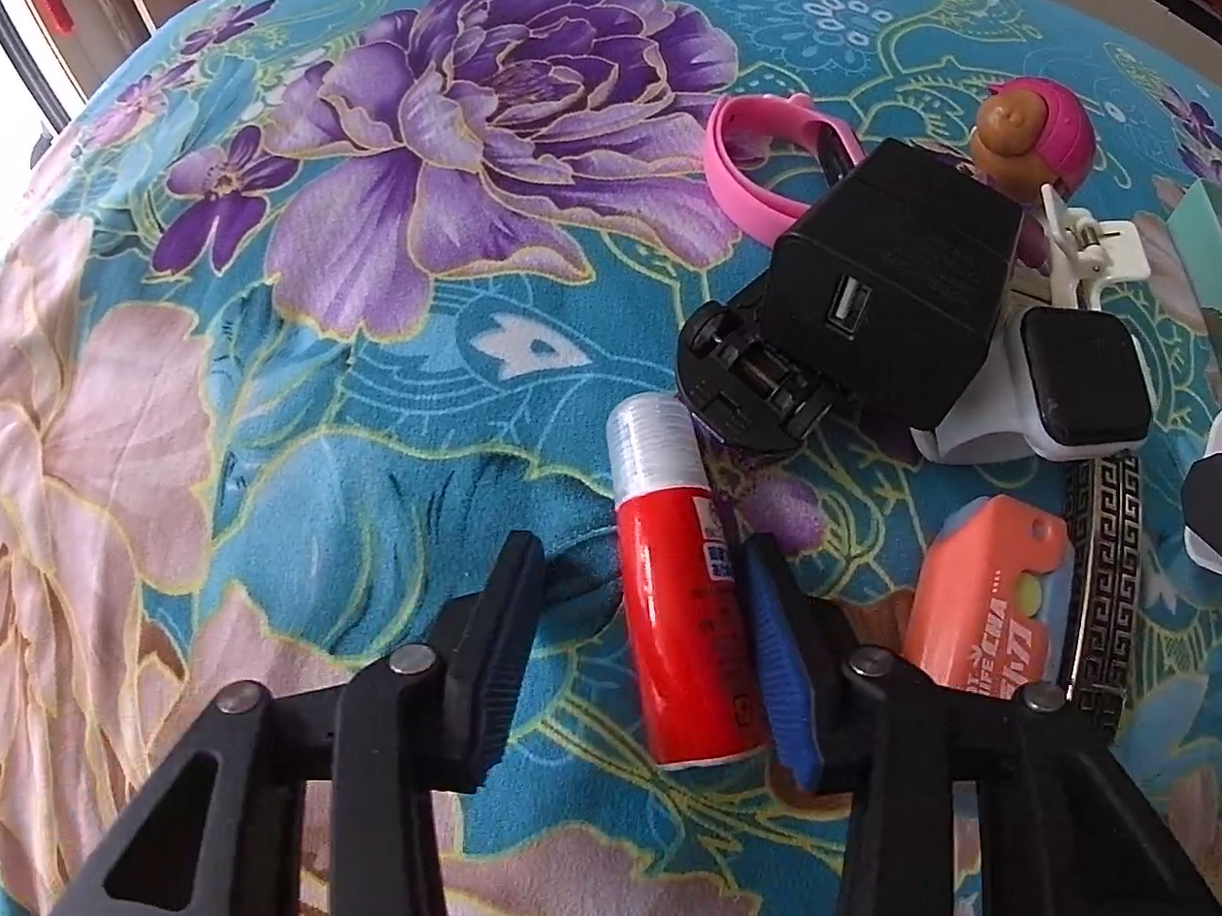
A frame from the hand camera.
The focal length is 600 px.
Which way the pink-helmet toy moves to reach the red glue bottle, left or right in the image: left.
Seen from the camera, the offset of the black adapter near (x=891, y=289) from the red glue bottle near (x=687, y=619) is 1 in right, 2 in up and 0 in back.
Vertical direction in the photo, the red glue bottle to the pink-helmet toy: up.
Since the patterned bar won't move, the red glue bottle must go to the right in the image to meet it.
Considering only the image's vertical axis, the way the pink-helmet toy lies from the floral cloth near (x=236, y=386) is up.
Horizontal move in the image needed to bring the orange cutter to the floral cloth near (x=236, y=386): left.
In the image, the white smartwatch is, relative to the red glue bottle, on the right.
Vertical direction in the photo, the white smartwatch to the patterned bar: down.
